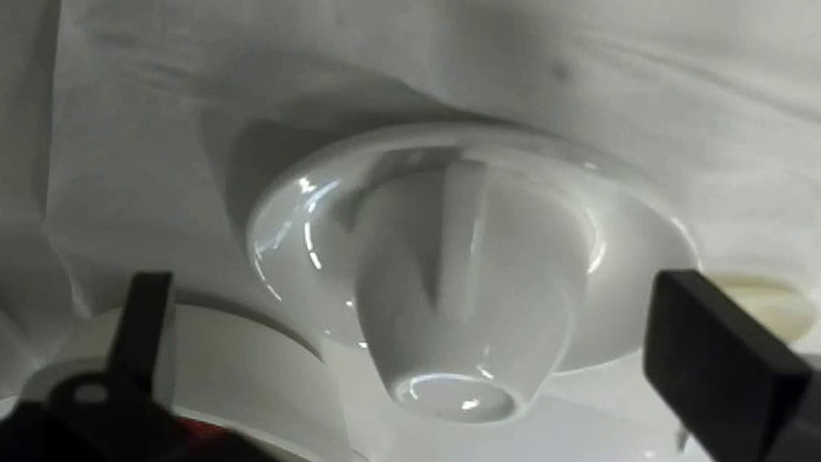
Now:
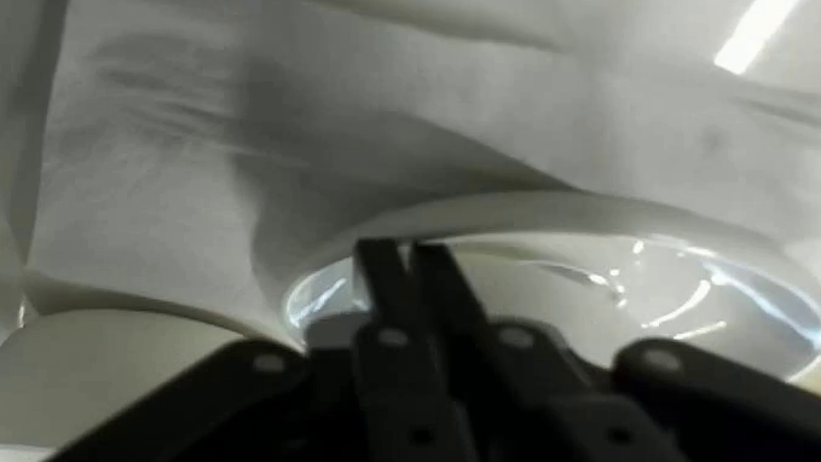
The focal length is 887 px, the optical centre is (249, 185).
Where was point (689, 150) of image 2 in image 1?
[551, 87]
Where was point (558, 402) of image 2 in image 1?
on the gripper
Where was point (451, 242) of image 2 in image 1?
[382, 178]
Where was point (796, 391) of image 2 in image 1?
on the gripper
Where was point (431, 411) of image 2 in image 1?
on the gripper
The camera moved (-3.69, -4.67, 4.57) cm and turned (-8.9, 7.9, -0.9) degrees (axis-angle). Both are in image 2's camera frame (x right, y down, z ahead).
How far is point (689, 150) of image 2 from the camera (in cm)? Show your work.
In image 1: (551, 87)
Lens distortion: small
Corrected for the turn = (551, 87) rotated by (8.9, -7.9, 0.9) degrees = (429, -46)
Parallax in x = 429 - 689 = -260 px
Pixels from centre = 429 - 249 = 180 px
Depth = (focal length × move right - pixels from centre × move ahead) / parallax = (887 × (-3.69) - 180 × 4.57) / (-260) = (-3273.03 - 822.6) / (-260) = -4095.63 / (-260) = 15.8 cm
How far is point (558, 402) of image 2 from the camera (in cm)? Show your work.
In image 1: it moves with the camera, so can't triangulate
Estimated depth ≈ 10.3 cm
